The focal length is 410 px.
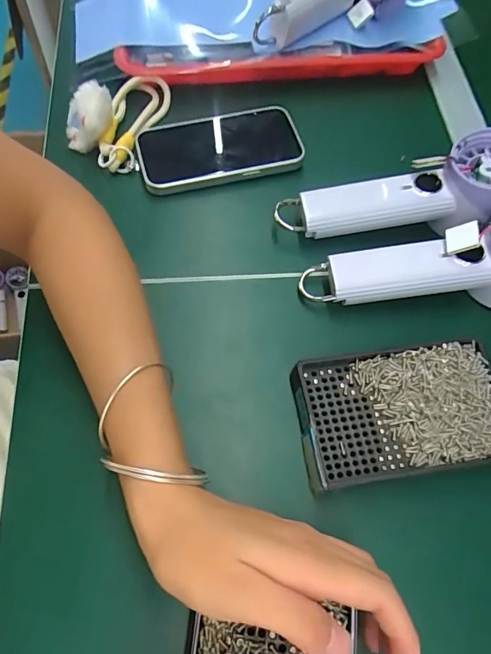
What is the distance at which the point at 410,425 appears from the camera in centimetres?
28.1

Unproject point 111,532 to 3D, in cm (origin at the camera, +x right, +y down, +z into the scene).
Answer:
(-9.6, 14.8, 27.2)

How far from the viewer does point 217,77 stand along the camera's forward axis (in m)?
0.428

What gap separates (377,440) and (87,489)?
8.12 inches

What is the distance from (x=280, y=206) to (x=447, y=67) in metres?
0.233

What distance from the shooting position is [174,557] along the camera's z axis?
0.584 ft

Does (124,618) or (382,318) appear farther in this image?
(382,318)

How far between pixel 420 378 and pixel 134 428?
19.7 cm

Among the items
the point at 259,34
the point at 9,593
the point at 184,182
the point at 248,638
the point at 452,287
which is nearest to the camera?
the point at 248,638

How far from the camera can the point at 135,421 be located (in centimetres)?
23.3

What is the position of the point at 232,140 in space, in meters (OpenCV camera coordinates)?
(-0.014, -0.165, 0.398)

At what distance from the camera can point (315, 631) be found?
0.524ft

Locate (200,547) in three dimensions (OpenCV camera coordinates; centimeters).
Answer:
(-2.1, 10.4, 17.9)

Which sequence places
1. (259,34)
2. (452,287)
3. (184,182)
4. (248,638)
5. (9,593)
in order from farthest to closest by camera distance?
(259,34), (184,182), (452,287), (9,593), (248,638)

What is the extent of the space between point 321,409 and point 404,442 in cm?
5.9

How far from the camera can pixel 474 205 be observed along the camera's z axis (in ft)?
1.137

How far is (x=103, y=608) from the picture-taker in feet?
0.837

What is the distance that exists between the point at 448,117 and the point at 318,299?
25.3 cm

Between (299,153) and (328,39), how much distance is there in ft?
0.471

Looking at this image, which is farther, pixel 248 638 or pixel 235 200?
pixel 235 200

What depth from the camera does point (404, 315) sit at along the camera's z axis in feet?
1.136

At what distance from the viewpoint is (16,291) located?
1026 mm

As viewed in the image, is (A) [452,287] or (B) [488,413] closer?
(B) [488,413]
